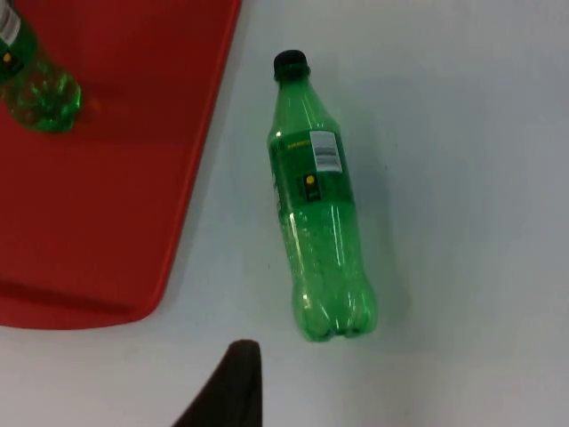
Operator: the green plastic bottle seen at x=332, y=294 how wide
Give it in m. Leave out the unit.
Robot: 0.06
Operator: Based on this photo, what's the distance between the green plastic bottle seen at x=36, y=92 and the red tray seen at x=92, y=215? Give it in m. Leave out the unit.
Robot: 0.11
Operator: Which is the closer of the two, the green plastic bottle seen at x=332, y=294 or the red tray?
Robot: green plastic bottle
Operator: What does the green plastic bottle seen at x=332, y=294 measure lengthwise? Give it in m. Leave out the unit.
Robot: 0.24
